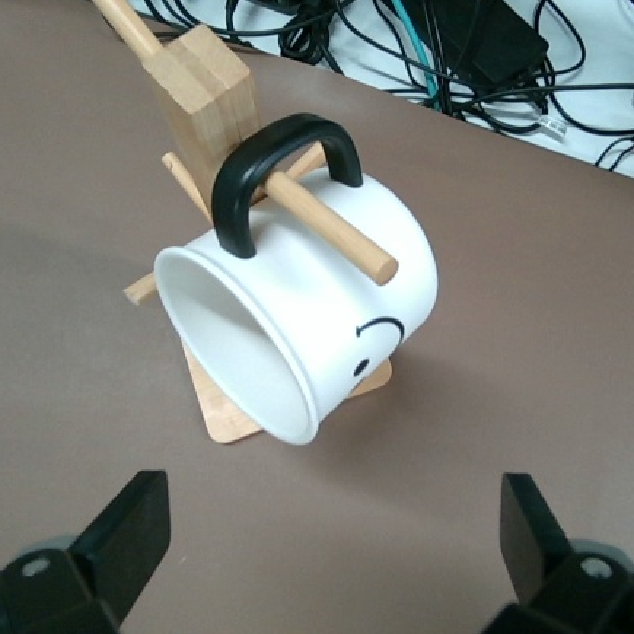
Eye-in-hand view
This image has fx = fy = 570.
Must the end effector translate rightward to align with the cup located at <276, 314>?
Nope
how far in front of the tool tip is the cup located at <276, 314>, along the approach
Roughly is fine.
~3 cm
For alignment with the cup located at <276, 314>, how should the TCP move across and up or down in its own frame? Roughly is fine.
2 cm left and 5 cm up
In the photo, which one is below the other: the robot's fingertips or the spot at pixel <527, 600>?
The spot at pixel <527, 600>
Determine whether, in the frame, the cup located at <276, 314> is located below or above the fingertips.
Above
